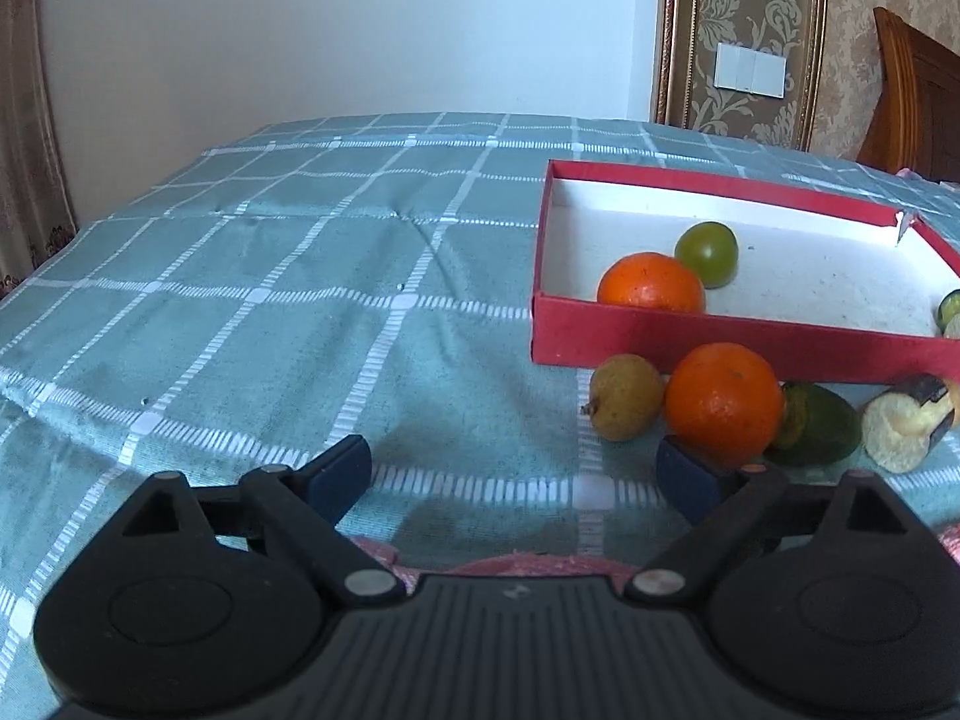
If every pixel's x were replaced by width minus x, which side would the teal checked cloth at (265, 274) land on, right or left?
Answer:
Right.
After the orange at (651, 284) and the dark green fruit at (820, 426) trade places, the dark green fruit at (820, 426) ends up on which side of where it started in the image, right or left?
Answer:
Left.
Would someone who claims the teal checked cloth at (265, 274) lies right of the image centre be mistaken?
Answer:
Yes.
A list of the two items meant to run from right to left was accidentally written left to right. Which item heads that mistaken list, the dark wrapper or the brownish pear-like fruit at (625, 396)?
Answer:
The brownish pear-like fruit.
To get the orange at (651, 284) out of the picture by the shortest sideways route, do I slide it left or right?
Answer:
Right.
